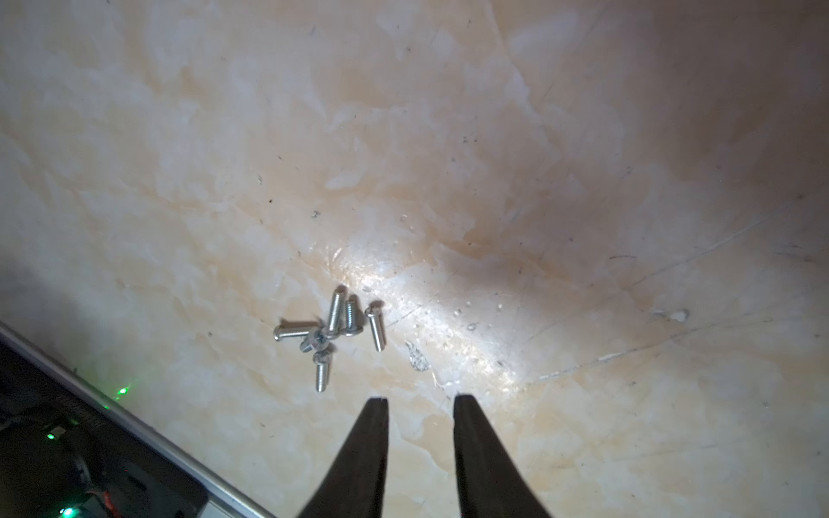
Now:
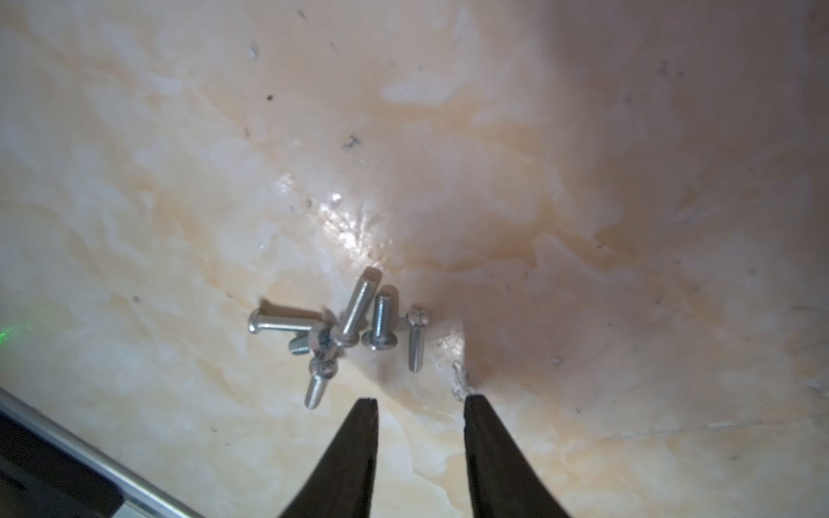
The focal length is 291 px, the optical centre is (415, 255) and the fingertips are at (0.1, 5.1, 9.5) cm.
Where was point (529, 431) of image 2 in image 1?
[472, 386]
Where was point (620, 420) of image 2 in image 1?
[533, 366]
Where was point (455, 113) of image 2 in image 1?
[365, 187]
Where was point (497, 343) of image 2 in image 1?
[429, 322]
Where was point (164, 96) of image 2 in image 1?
[219, 212]
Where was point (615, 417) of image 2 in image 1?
[528, 363]
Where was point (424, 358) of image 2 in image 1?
[386, 342]
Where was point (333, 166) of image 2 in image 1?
[308, 229]
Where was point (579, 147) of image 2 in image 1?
[436, 189]
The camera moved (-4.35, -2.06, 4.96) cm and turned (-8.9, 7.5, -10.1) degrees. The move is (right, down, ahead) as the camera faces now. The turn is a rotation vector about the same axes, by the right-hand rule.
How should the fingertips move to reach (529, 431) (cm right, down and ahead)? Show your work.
Match in image 1: (472, 386)
Lens distortion: small
Without the rotation = (472, 386) rotated by (8.9, -7.5, 10.1) degrees = (413, 338)
Parallax in x = 413 - 529 = -116 px
Pixels from centre = 413 - 415 = -2 px
Depth = (focal length × move right - pixels from centre × move ahead) / parallax = (291 × (-4.35) - (-2) × 4.96) / (-116) = (-1265.85 - (-9.92)) / (-116) = -1255.93 / (-116) = 10.8 cm
Right of the camera ≈ 4.3 cm
Down from the camera ≈ 6.1 cm
Offset = (right, down, depth) - fingertips = (4.3, 6.1, 10.8) - (0.1, 5.1, 9.5) = (4.2, 1.0, 1.3) cm
Is that point where the fingertips would close? maybe
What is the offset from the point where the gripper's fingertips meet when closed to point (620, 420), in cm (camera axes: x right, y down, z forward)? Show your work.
Match in image 1: (533, 366)
Lens distortion: small
Without the rotation = (533, 366) rotated by (8.9, -7.5, 10.1) degrees = (471, 328)
Parallax in x = 471 - 620 = -149 px
Pixels from centre = 471 - 415 = 56 px
Depth = (focal length × move right - pixels from centre × move ahead) / parallax = (291 × (-4.35) - 56 × 4.96) / (-149) = (-1265.85 - 277.76) / (-149) = -1543.61 / (-149) = 10.4 cm
Right of the camera ≈ 7.3 cm
Down from the camera ≈ 5.5 cm
Offset = (right, down, depth) - fingertips = (7.3, 5.5, 10.4) - (0.1, 5.1, 9.5) = (7.2, 0.4, 0.9) cm
Is that point where the fingertips would close? no
